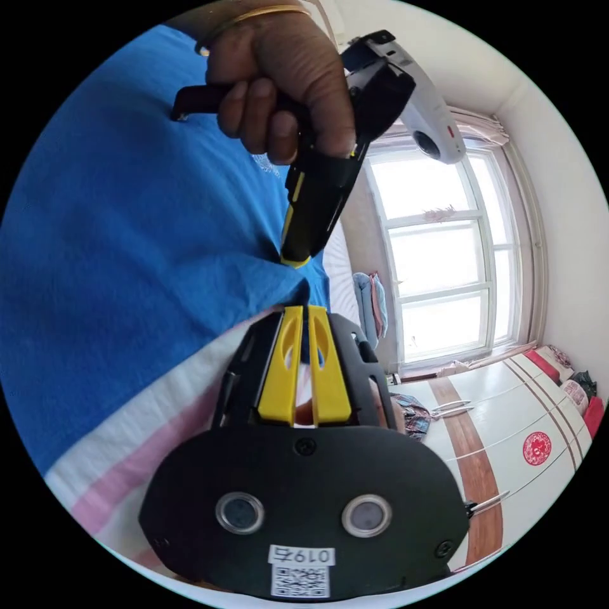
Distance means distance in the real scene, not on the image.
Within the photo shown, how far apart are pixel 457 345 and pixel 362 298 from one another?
2.338m

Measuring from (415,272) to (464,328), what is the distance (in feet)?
4.718

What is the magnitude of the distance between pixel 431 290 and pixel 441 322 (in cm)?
60.2

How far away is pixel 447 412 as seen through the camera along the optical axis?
160.7 centimetres

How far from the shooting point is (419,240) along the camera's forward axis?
251.5cm

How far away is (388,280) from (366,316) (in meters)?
0.913

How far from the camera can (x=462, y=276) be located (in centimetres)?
236.1

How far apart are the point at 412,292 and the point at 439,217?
1.392m

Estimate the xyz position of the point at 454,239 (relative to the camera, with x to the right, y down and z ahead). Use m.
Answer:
(2.557, -1.194, 2.309)

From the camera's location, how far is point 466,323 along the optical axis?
245.1 cm

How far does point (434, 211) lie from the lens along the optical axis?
2.235 m

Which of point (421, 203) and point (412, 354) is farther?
point (412, 354)

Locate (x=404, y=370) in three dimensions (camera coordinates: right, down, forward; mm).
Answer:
(1761, 1110, 2812)

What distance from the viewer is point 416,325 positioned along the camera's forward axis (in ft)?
9.076

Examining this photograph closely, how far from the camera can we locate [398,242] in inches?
102.91

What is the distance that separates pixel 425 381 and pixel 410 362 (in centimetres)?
50.0

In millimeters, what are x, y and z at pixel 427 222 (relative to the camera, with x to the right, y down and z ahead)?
(1993, -1413, 2347)

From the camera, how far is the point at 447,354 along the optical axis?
8.443 ft

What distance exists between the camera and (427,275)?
258.6 cm
